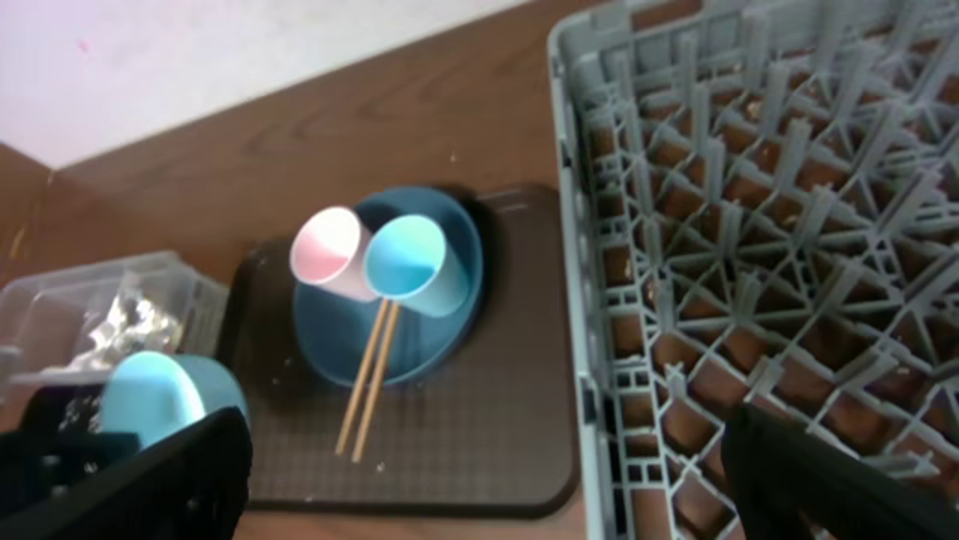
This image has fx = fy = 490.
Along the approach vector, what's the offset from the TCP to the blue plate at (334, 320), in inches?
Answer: 14.3 in.
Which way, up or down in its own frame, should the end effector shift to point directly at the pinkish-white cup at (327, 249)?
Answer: Down.
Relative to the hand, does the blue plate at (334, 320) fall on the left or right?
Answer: Left.
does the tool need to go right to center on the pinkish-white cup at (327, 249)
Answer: No.
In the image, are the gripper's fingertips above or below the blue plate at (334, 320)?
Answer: Below.
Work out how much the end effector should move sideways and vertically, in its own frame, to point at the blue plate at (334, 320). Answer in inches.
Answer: Left 5.8 in and down 7.4 in.
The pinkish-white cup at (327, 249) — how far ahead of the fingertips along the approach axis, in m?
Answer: 0.375 m.
